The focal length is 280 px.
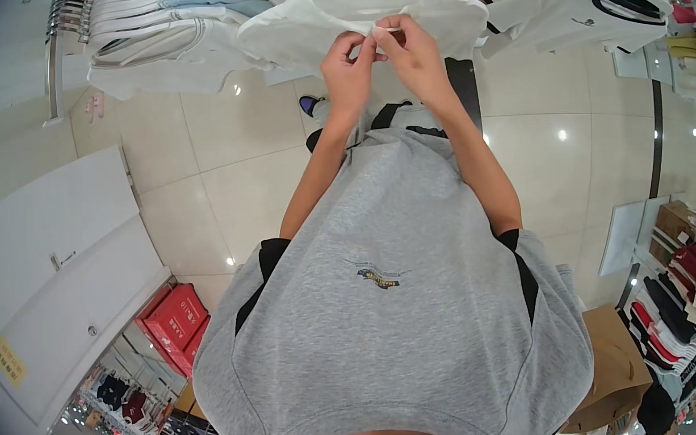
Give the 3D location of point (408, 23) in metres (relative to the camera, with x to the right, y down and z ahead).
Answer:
(0.072, -0.239, 0.270)

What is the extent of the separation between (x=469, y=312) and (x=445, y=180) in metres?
0.23

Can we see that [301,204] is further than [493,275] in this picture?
Yes

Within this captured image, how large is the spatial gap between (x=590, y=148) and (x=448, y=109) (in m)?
1.69

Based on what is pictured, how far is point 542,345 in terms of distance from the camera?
178mm

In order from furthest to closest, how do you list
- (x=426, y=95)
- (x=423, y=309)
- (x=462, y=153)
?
(x=462, y=153) → (x=426, y=95) → (x=423, y=309)

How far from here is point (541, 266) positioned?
0.27 meters

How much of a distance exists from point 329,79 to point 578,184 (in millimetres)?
1757

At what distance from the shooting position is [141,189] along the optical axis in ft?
5.63

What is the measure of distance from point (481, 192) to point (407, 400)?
0.30 m

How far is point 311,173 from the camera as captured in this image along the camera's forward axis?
0.40 m

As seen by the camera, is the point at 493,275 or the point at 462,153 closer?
the point at 493,275

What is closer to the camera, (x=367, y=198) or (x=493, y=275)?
(x=493, y=275)

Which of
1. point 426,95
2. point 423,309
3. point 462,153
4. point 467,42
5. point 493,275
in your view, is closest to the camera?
point 423,309

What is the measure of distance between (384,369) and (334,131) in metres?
0.30

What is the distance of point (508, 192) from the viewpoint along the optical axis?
353 millimetres

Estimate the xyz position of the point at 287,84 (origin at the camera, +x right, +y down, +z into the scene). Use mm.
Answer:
(-379, -824, 1528)

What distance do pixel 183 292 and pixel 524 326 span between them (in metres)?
2.24

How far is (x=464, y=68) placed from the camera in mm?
1196

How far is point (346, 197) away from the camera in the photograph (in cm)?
28.6

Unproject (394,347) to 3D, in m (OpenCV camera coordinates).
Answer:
(0.034, 0.097, 0.187)

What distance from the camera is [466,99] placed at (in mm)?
1227

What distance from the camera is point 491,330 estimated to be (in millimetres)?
187
